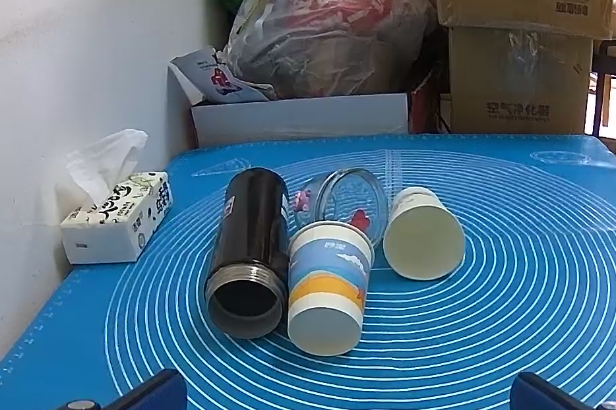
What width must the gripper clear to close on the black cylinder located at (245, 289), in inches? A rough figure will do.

2 in

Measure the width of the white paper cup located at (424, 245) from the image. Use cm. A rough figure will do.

7 cm

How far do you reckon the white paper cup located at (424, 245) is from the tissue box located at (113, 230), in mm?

305 mm

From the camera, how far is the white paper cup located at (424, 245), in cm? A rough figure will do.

40 cm

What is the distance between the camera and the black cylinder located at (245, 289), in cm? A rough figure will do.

35 cm

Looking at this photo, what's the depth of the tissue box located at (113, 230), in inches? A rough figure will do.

18 in

